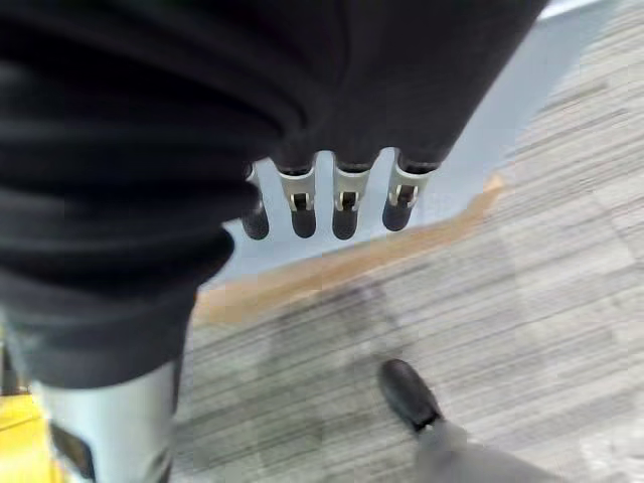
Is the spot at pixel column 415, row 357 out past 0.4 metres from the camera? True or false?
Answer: true
